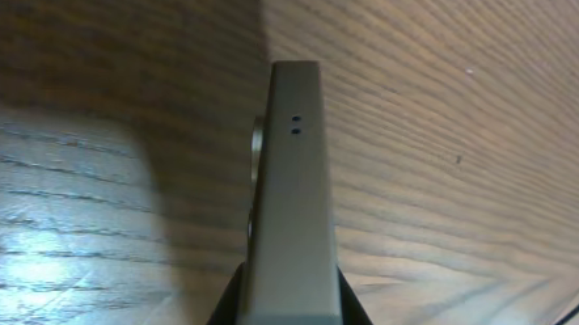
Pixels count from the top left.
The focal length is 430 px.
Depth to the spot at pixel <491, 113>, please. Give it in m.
Its depth is about 0.180 m.

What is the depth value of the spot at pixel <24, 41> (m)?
I'd estimate 0.082 m.

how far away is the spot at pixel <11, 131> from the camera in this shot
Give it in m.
The depth is 0.088 m.

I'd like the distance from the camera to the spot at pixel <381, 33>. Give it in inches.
Depth: 5.0 in.

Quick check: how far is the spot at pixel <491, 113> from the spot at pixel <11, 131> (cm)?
About 17.2 cm, straight-line.

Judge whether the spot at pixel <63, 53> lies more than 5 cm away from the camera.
yes

